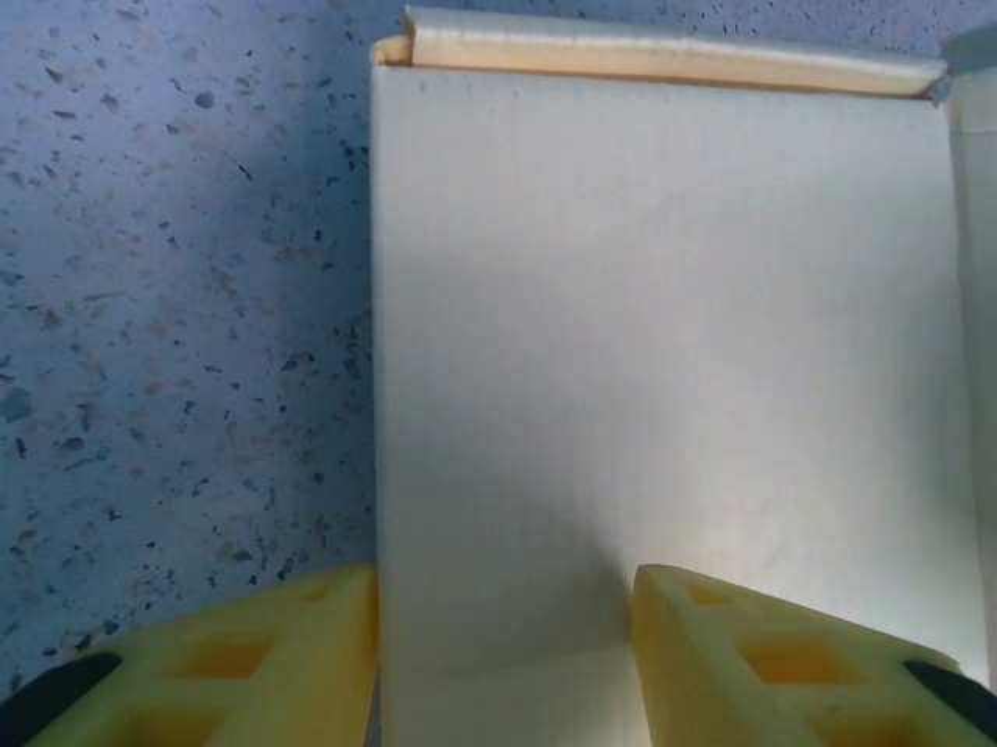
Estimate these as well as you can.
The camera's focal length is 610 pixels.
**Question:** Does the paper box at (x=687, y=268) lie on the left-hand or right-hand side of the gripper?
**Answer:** right

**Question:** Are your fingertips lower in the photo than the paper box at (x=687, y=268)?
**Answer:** yes

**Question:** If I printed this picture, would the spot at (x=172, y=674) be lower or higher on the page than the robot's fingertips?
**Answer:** lower

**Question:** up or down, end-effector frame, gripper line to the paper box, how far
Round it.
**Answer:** up by 4cm

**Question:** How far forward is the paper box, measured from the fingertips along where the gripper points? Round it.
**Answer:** 3cm

